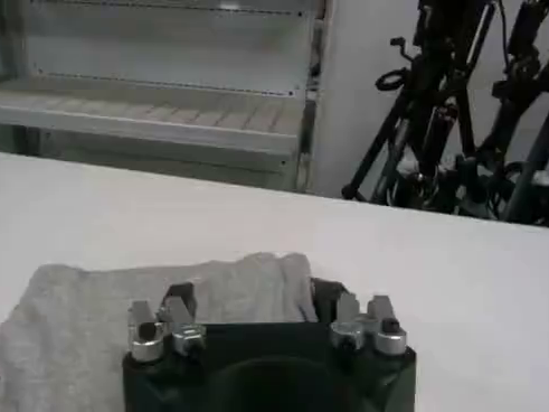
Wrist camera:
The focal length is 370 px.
Question: Taking depth into account, what's the distance between the point at [100, 314] and the point at [386, 270]?
Answer: Straight line: 18.7 cm.

Question: Using depth, how far is the point at [497, 175] from the point at [213, 149]?
Answer: Roughly 72.8 cm in a straight line.

Question: depth from camera for the point at [100, 314]
Answer: It's 19.8 cm away.

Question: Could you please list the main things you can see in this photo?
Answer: A grey cloth on a white table, part of a black gripper, empty metal shelves, and some black equipment in the background.

Question: What's the camera's distance to the point at [244, 86]?
Answer: 105.3 cm from the camera.

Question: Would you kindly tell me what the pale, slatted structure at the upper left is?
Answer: A metal shelving unit.

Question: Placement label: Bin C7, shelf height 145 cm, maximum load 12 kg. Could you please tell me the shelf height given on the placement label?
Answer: 145 cm

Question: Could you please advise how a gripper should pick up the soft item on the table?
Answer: Pinch a raised fold and lift gently.

